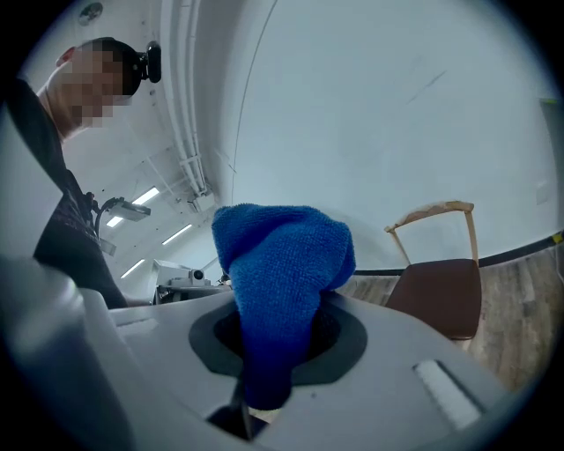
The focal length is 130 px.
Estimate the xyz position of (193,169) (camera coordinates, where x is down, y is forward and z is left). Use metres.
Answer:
(-0.984, 2.157, 1.670)

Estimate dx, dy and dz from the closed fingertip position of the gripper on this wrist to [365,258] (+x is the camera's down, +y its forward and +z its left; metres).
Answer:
(0.303, 1.030, -0.810)

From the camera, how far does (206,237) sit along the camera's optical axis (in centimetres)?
474.1

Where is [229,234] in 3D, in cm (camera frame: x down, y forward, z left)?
(0.8, 7.9, 3.2)

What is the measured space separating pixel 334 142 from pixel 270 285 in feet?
3.161

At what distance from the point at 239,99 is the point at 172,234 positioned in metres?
4.479

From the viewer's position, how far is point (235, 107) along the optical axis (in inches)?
45.68

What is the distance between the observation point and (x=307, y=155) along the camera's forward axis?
38.46 inches

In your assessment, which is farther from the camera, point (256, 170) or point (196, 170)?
point (196, 170)

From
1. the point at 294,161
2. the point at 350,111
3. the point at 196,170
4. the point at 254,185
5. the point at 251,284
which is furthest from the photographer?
the point at 196,170

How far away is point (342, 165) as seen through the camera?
2.720 feet

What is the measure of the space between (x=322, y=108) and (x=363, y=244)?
1106 millimetres

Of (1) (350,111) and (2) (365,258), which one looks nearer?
(1) (350,111)

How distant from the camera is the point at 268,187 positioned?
63.89 inches

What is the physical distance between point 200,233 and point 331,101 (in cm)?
548.6

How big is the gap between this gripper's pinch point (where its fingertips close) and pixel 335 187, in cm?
101.6

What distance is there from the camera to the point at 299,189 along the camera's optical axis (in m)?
1.273

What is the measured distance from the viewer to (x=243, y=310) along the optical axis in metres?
0.067

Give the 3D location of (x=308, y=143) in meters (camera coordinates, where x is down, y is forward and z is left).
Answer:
(-0.589, 0.905, -0.203)

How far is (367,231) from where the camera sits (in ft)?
3.161

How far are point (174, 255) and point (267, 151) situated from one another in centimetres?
503.2

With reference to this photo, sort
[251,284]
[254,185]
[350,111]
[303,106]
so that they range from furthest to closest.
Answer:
[254,185]
[303,106]
[350,111]
[251,284]

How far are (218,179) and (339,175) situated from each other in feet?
9.068

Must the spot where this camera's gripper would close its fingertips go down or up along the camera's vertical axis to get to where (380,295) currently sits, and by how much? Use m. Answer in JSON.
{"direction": "down", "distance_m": 0.587}

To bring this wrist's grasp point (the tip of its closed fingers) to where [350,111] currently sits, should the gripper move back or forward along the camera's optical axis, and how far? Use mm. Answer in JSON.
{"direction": "forward", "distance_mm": 475}

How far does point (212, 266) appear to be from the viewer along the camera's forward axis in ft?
14.771
